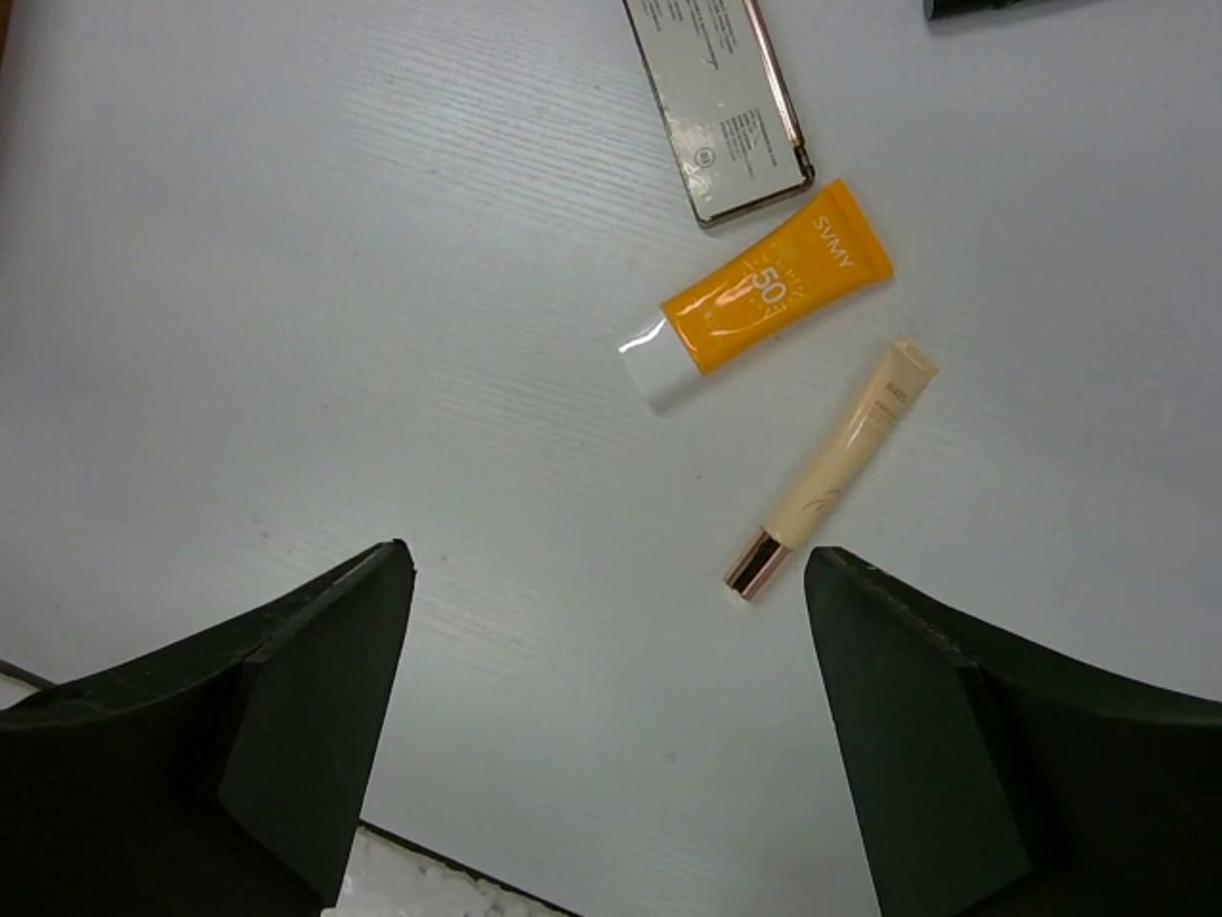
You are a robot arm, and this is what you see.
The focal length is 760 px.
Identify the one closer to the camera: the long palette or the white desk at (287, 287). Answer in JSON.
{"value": "long palette"}
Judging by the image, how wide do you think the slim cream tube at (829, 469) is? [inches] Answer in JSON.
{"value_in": 0.8}
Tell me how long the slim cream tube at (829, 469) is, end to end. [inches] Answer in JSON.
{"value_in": 4.9}
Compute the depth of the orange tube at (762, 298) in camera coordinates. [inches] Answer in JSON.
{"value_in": 12.0}
